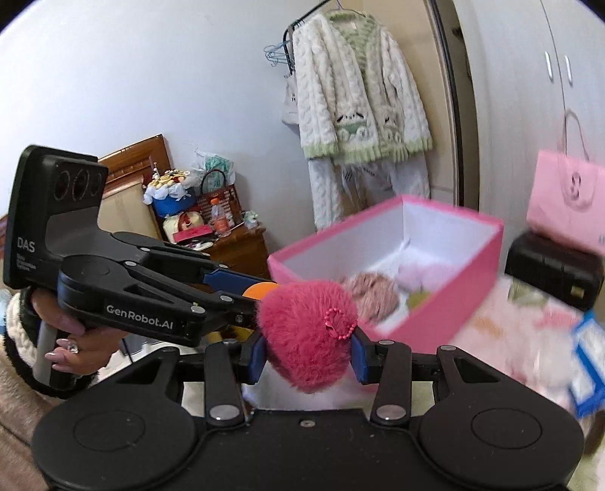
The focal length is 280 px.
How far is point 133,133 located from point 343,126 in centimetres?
102.7

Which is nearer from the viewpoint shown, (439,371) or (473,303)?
(439,371)

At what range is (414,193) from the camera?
47.81 inches

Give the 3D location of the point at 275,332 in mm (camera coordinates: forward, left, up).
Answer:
(122, 14, -28)

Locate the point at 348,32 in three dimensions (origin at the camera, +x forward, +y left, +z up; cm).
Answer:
(79.0, -15.8, 90.6)

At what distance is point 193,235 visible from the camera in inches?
46.07

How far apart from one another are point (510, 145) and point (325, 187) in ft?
2.395

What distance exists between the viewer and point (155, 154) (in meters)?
1.168

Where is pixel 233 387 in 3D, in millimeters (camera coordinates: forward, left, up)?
(68, 19, -31)

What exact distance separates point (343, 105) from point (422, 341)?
0.911 meters

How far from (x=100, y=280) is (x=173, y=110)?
143.9 centimetres

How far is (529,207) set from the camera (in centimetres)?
65.4

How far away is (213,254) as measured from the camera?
3.872 feet

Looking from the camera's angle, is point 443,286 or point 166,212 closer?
point 443,286

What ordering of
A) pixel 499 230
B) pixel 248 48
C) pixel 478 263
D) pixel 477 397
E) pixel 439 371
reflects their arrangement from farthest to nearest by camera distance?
pixel 248 48 > pixel 499 230 > pixel 478 263 > pixel 439 371 > pixel 477 397

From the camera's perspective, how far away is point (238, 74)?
1207 millimetres

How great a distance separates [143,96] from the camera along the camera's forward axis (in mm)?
1044

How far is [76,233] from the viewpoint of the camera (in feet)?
0.431

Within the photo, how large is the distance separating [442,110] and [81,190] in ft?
4.141

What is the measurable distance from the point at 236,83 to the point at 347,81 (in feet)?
2.305

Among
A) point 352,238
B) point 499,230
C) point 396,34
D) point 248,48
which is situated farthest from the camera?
point 248,48

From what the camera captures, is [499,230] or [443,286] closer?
[443,286]

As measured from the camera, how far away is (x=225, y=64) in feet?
3.780
